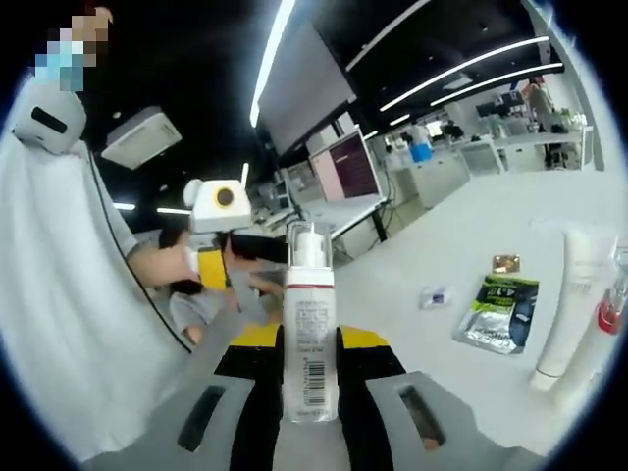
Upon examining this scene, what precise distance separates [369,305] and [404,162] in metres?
3.220

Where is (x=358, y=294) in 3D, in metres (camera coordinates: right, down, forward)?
(0.110, 0.136, 0.458)

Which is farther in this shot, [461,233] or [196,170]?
[196,170]

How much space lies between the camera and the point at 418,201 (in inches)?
126.99

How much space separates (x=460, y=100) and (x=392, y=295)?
511.3 centimetres

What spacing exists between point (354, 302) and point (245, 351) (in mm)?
391

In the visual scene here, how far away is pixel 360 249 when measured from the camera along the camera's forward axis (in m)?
2.136

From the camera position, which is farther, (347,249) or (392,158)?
(392,158)

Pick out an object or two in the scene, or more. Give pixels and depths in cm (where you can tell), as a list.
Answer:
- white pump bottle [310,324]: 10.2 cm
- white tube [570,299]

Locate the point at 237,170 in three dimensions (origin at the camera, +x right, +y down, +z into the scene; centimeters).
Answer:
(-159.8, -144.0, 420.3)

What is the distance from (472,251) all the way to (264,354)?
1.617ft

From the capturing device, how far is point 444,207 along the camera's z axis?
700mm

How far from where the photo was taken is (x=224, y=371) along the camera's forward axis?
63mm

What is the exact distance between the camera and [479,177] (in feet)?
2.732

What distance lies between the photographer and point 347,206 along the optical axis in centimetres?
71.3

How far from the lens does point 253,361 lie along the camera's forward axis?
2.83 inches

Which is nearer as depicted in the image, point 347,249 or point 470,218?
point 470,218

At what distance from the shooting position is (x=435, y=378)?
18.1 cm
